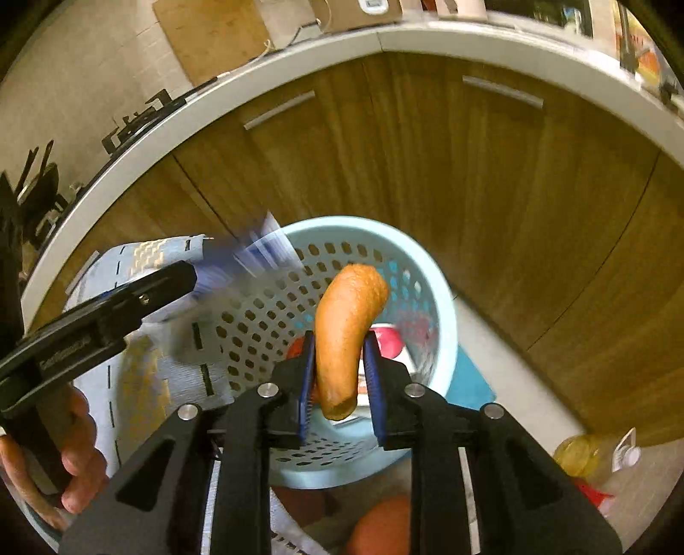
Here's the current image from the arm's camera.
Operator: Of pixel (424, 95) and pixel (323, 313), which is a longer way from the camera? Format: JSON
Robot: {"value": "pixel (424, 95)"}
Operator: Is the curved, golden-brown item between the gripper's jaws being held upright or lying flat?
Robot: It is being held roughly upright between the jaws.
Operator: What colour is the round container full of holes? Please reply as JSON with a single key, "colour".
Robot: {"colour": "light blue"}
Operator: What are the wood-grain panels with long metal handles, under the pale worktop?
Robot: Kitchen cabinets
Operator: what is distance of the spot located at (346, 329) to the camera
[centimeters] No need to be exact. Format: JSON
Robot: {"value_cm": 11}
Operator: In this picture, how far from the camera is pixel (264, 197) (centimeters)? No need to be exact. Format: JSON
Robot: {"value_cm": 50}
